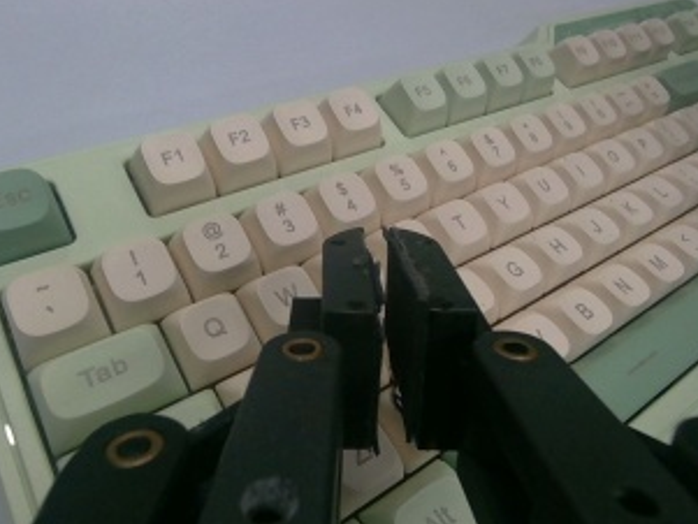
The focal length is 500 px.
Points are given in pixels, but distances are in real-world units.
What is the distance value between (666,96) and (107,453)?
9.16 inches

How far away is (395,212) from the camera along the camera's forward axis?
0.140 m

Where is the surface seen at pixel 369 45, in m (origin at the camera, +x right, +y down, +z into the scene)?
(0.010, -0.106, 0.245)

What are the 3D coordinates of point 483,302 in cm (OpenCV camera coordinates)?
(3.3, 1.0, 12.6)

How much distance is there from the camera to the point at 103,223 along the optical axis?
4.69 inches

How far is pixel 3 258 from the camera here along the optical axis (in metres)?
0.107

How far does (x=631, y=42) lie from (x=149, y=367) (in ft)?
0.754

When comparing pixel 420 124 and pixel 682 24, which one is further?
pixel 682 24

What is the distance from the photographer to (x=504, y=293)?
133 mm

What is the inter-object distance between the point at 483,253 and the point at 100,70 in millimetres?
162

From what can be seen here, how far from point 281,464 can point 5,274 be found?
0.089 metres

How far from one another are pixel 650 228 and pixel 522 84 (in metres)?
0.066

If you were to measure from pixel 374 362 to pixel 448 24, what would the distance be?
9.83 inches

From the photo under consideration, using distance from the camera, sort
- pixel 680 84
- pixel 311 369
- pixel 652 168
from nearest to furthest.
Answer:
pixel 311 369
pixel 652 168
pixel 680 84

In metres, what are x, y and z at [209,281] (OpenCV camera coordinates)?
(-0.032, 0.004, 0.113)

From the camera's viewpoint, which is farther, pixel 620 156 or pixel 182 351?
pixel 620 156

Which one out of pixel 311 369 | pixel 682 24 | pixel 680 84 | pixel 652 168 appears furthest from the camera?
pixel 682 24

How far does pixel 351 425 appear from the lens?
0.250 feet

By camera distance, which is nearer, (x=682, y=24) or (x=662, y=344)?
(x=662, y=344)

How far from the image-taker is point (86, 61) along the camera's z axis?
194 millimetres

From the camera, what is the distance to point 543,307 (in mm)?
135

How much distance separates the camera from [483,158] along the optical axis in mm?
157

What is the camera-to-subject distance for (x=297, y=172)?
0.144m
